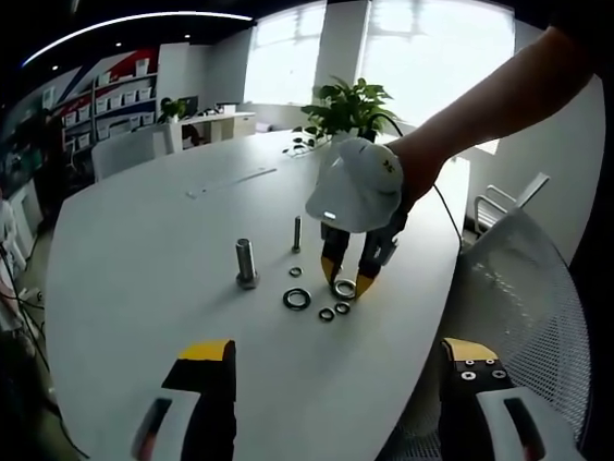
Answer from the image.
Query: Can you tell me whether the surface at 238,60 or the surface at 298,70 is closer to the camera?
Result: Going with the surface at 298,70.
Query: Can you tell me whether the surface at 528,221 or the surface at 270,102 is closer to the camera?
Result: Going with the surface at 528,221.
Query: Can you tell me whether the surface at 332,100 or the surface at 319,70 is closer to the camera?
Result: Going with the surface at 332,100.
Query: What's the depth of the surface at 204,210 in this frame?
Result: I'd estimate 1.6 feet.
